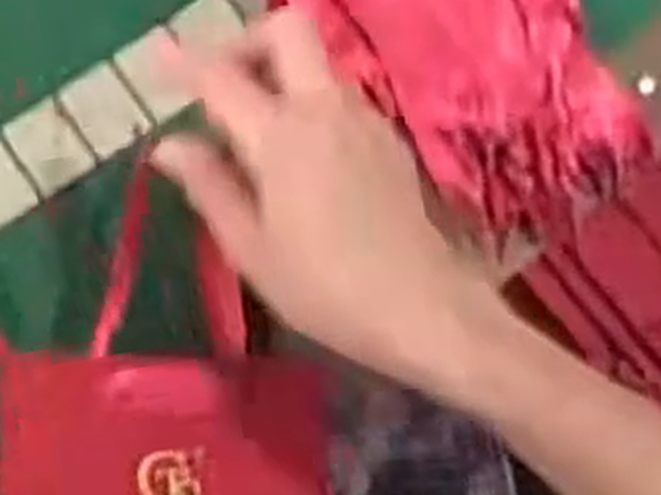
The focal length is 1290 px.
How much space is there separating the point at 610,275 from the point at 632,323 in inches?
1.29

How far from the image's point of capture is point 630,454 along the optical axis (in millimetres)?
475

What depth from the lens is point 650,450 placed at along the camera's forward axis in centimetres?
47.5

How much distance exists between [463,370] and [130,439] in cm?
13.0

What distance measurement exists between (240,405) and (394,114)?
0.505 ft

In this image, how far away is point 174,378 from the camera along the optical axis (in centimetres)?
50.7

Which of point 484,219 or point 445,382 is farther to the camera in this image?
point 484,219

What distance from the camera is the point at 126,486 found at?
490 mm

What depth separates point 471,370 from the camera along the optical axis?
470mm

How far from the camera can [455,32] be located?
58.8cm

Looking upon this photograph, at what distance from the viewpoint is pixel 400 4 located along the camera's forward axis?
589mm

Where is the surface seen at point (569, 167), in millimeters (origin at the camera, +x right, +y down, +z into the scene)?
(101, -34, 588)

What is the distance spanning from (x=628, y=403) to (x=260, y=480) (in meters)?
0.14

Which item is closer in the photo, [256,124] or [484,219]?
[256,124]

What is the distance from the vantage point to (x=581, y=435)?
0.47 metres

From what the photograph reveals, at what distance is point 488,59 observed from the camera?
1.927 feet

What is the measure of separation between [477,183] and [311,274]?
138mm

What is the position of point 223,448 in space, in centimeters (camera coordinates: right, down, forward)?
(-4.3, 8.1, 51.3)

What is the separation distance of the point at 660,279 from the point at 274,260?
45.3cm

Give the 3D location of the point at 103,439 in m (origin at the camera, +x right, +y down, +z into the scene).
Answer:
(-0.087, 0.074, 0.487)
